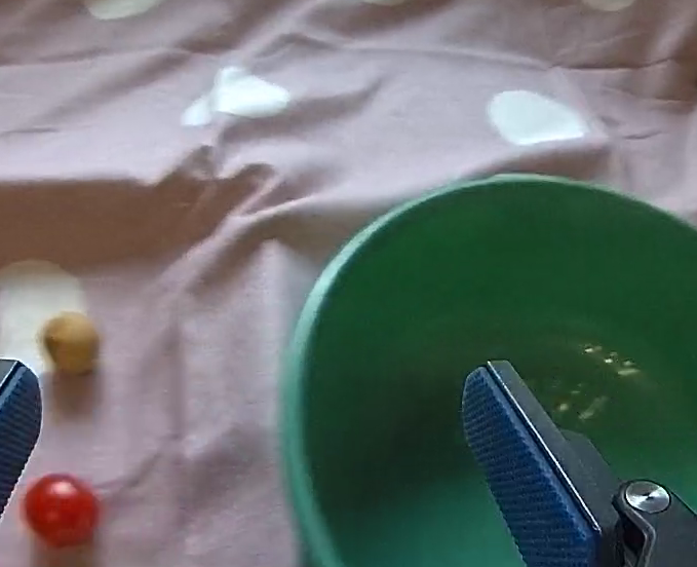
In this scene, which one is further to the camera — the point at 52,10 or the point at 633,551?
the point at 52,10

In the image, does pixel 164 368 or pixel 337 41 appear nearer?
pixel 164 368

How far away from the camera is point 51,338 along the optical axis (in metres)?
0.228

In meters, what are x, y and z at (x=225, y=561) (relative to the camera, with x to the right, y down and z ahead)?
(-0.035, 0.086, 0.179)

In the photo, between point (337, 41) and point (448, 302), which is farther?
point (337, 41)

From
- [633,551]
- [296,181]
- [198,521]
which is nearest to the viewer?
[633,551]

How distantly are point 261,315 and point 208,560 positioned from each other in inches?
3.71

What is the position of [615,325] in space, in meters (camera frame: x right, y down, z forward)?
(0.112, 0.020, 0.250)

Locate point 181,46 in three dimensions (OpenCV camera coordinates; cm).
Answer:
(-11.2, -16.0, 39.7)

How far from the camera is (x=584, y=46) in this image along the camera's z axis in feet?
1.473

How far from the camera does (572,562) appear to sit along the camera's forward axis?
2.99 inches

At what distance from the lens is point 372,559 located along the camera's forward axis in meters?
0.202

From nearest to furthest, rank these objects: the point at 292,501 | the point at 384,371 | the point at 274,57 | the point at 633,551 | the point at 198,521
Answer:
the point at 633,551 → the point at 292,501 → the point at 198,521 → the point at 384,371 → the point at 274,57

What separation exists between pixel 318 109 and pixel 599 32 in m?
0.257

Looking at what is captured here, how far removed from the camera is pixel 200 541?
0.612 feet

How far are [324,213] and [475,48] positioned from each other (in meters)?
0.242

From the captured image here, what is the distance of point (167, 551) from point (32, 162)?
21.1cm

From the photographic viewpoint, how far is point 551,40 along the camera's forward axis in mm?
451

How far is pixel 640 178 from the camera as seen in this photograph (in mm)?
370

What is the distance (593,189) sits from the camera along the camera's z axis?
0.232m

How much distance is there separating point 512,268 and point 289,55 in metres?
0.233

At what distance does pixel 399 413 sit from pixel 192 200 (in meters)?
0.134

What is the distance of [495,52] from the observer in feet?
1.448
